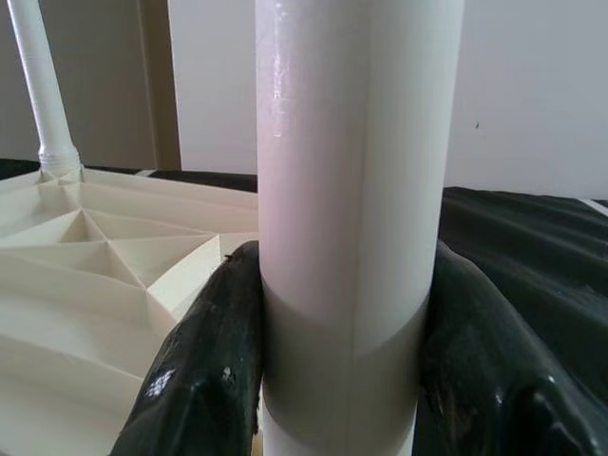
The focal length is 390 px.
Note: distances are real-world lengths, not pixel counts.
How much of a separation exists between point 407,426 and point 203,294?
2.00 inches

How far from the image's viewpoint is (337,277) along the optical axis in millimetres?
64

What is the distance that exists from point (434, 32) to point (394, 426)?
72 mm

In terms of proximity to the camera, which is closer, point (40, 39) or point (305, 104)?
point (305, 104)

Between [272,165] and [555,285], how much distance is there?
16.32 inches

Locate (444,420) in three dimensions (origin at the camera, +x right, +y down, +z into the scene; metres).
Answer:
(0.023, 0.032, 0.061)

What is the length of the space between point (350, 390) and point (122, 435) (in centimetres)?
3.8

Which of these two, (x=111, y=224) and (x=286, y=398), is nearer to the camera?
(x=286, y=398)

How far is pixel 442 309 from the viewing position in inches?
2.67

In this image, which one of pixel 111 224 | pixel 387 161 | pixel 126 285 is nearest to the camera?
pixel 387 161

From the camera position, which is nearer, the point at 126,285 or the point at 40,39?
the point at 126,285

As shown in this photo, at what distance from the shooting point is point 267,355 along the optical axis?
7.6cm

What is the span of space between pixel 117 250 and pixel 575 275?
0.456m

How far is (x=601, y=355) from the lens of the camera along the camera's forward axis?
28.9 centimetres

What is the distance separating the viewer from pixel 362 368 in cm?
6.8

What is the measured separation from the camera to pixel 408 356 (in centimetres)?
7.1

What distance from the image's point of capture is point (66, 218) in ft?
1.292

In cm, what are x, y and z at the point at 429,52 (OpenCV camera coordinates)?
(2.0, -2.6, 5.9)

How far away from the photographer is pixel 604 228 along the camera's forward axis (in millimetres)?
524

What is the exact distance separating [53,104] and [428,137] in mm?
591

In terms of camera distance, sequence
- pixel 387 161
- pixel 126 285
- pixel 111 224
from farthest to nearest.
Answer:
pixel 111 224
pixel 126 285
pixel 387 161

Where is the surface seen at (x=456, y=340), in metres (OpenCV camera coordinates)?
(0.025, 0.019, 0.061)

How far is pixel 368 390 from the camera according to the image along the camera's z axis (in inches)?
2.77
